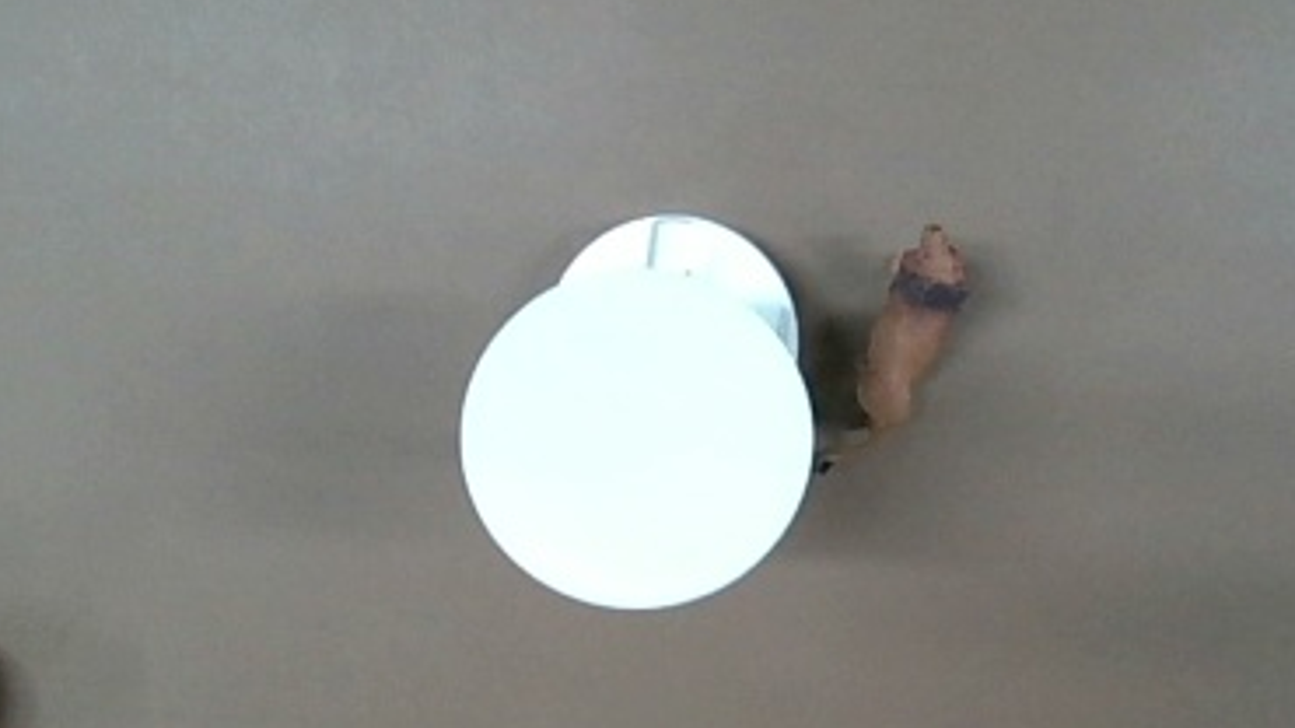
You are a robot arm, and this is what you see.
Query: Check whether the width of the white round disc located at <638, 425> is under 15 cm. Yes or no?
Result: Yes
